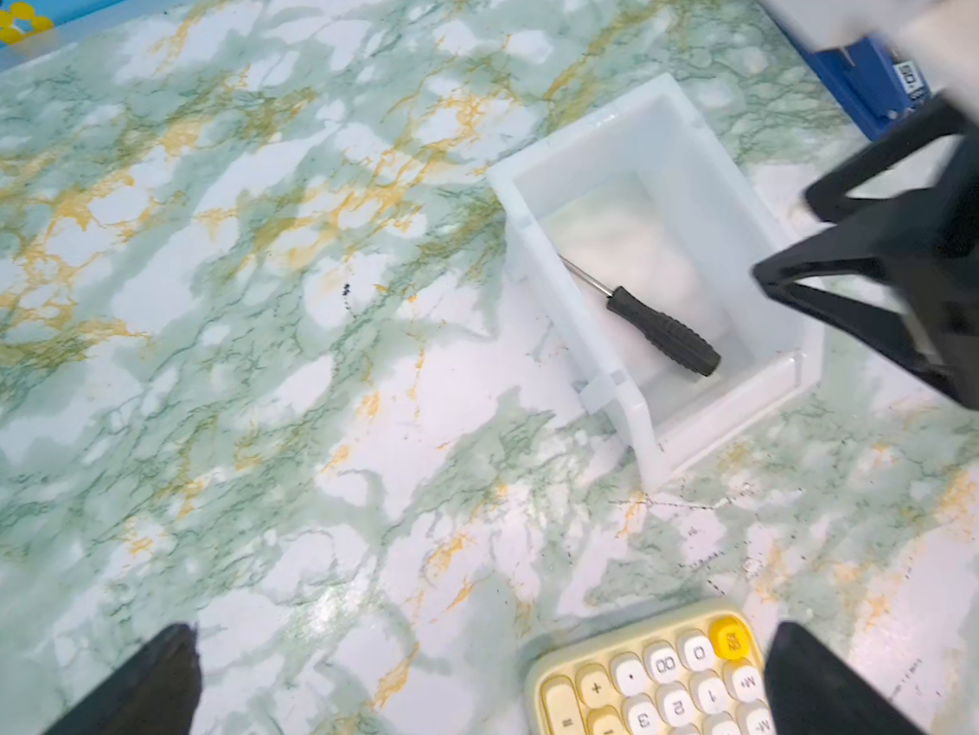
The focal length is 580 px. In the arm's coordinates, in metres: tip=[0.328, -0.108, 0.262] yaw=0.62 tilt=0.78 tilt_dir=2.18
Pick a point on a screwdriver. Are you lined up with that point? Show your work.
Screwdriver: pixel (664, 332)
Going straight down, the gripper lands at: (463, 565)
Gap right in the image ≈ 0.123 m
Gap up in the image ≈ 0.122 m
Image right, in the arm's axes = (cos(yaw), sin(yaw)) = (cos(0.62), sin(0.62)) = (0.814, 0.581)
Image up, in the arm's axes = (-sin(yaw), cos(yaw)) = (-0.581, 0.814)
Move = gap right × image right + gap up × image up = 0.123 × (0.814, 0.581) + 0.122 × (-0.581, 0.814) = (0.029, 0.171) m
New position = tip + move = (0.328, -0.108) + (0.029, 0.171) = (0.357, 0.063) m
Distance to move = √(0.029² + 0.171²) = 0.173 m
Lined up (within 0.02 m)? 0.173 ≥ 0.02, so no
